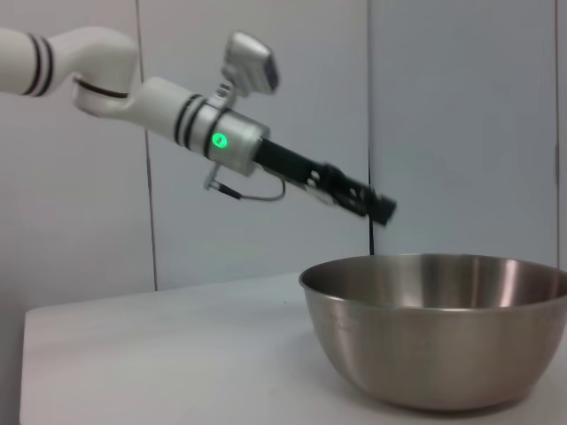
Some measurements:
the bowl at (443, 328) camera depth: 0.36m
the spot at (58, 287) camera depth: 0.78m
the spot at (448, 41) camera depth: 0.80m
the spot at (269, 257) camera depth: 0.92m
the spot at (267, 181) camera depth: 0.91m
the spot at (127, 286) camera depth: 0.82m
